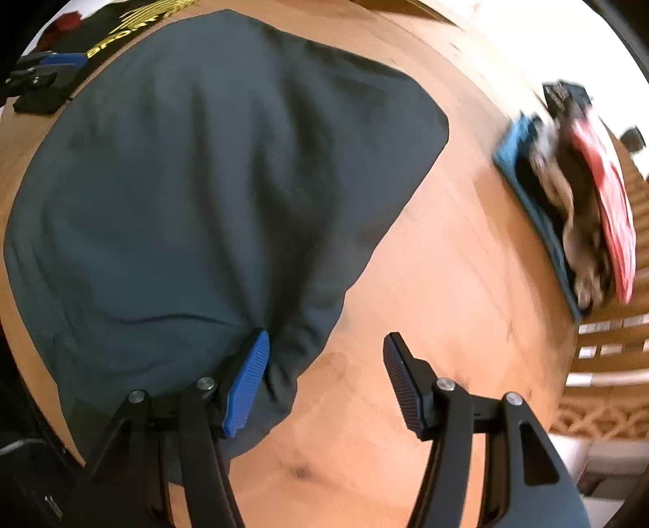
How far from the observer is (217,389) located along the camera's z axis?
7.4 centimetres

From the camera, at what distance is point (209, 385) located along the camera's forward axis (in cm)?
7.3

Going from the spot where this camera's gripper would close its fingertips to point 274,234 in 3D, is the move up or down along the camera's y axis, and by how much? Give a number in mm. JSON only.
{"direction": "up", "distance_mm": 55}

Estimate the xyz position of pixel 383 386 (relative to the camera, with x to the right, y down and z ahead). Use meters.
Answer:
(0.041, 0.080, 0.158)

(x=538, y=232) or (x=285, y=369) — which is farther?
(x=538, y=232)

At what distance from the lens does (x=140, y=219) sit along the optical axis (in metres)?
0.100

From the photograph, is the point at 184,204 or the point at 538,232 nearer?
the point at 184,204

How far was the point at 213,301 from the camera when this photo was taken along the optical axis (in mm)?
119

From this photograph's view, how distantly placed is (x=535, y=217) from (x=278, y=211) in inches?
13.53

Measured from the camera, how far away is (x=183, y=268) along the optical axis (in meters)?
0.112

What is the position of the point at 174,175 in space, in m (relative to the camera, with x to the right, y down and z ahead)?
(-0.079, -0.050, 0.107)

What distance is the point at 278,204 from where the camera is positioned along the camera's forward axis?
12.6 cm

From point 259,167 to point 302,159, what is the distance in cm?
2.4

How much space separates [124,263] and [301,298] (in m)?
0.096

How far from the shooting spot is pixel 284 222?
12.7 cm

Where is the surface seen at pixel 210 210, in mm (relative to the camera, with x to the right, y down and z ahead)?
(-58, -31, 114)

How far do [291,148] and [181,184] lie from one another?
64 mm

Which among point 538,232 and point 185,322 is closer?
point 185,322

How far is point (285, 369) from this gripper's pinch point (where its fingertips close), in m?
0.029

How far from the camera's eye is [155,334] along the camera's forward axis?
104mm

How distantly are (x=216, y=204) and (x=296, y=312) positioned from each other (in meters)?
0.070

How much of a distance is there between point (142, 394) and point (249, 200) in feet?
0.340

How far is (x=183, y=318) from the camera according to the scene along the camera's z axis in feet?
0.367

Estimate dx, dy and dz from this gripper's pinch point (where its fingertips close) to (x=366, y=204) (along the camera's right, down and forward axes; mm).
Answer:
(22, -74, 7)

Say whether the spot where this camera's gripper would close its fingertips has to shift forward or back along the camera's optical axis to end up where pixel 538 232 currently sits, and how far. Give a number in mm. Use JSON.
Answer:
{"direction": "forward", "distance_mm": 133}
